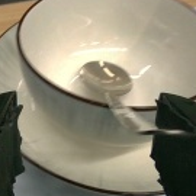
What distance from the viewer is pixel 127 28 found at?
0.715 feet

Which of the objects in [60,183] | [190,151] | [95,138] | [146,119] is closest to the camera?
[190,151]

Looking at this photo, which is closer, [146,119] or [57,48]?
[146,119]

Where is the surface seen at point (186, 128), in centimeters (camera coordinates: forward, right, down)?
(9.0, 2.4, 0.8)

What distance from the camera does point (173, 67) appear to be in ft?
0.678

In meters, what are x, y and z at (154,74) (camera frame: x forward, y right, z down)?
(0.214, 0.036, -0.015)

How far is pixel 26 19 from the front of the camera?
0.181 meters

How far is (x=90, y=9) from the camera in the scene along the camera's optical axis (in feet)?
0.696

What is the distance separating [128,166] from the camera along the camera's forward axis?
19.3 cm

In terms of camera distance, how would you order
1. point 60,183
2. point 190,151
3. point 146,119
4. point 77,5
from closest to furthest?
1. point 190,151
2. point 146,119
3. point 60,183
4. point 77,5

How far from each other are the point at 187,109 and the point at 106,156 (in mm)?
107

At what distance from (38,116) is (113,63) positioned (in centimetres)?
6.4

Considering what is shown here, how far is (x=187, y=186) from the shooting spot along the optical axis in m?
0.087

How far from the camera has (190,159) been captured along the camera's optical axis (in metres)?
0.086

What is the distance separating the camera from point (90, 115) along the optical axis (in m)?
0.146

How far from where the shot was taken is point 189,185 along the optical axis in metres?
0.086

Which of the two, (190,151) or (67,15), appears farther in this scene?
(67,15)

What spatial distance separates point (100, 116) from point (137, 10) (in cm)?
9.8

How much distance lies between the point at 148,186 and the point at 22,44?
10.2cm

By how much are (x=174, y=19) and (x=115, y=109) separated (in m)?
0.094

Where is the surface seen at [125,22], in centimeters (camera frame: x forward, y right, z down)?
(21.7, 1.8, -5.1)

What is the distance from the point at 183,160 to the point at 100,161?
0.357 ft

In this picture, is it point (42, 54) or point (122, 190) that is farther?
point (42, 54)
